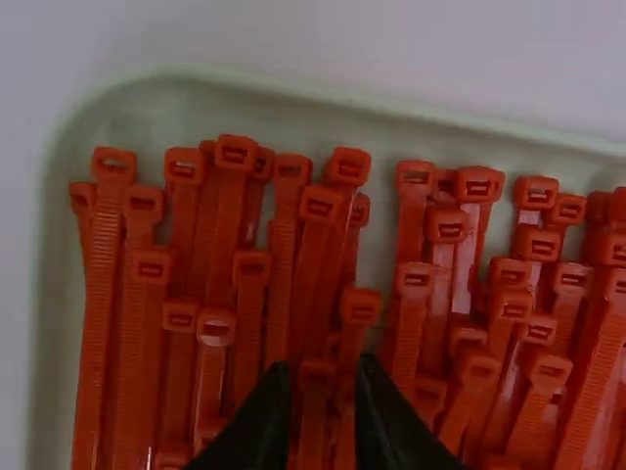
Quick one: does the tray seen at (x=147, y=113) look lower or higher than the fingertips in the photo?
Higher.
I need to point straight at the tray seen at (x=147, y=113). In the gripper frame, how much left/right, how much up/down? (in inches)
Left 1.7 inches; up 2.3 inches.
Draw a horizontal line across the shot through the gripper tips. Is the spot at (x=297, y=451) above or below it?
Below.
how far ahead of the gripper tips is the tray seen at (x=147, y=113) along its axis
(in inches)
1.2 inches.
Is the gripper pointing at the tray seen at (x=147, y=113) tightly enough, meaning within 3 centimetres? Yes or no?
No.
